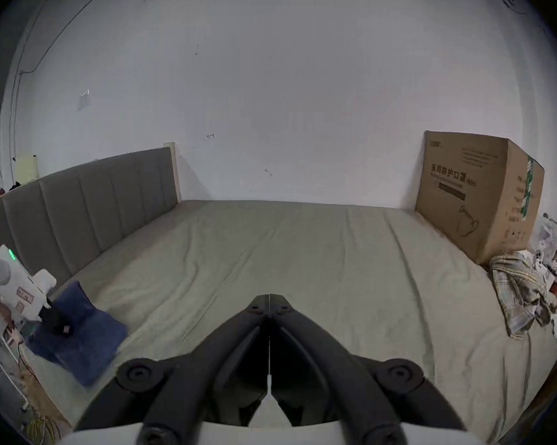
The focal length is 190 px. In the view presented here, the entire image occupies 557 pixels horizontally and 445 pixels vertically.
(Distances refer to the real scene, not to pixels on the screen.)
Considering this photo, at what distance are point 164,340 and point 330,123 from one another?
107.7cm

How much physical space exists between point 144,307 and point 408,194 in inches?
52.48

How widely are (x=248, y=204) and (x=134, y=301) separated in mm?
740

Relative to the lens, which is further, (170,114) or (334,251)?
(170,114)

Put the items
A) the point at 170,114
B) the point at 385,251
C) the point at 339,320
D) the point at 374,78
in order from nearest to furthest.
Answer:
the point at 339,320 < the point at 385,251 < the point at 374,78 < the point at 170,114

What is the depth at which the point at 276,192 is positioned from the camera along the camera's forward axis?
3.464 ft

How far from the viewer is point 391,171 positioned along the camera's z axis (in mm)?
940

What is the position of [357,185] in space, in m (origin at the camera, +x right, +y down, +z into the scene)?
(0.443, -0.206, 0.993)

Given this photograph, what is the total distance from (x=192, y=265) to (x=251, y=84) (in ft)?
3.00

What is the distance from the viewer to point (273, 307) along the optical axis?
95 mm

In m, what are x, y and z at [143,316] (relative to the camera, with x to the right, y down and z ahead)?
(-0.298, 0.213, 0.317)

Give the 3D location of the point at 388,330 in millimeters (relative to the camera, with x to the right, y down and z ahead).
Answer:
(228, 222, 309)

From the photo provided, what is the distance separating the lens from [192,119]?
90.9 cm

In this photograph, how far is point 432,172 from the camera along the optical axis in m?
0.81

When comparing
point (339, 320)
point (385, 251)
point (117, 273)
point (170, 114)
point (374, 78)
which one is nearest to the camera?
point (339, 320)

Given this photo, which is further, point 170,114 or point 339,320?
point 170,114

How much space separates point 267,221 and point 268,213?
0.09 metres

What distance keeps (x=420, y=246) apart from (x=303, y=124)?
78.7cm

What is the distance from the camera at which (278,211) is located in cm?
91.5

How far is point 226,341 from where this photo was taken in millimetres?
66

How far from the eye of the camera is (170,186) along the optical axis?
973 millimetres

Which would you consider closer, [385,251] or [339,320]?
[339,320]

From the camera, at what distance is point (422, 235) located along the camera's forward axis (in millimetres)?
680
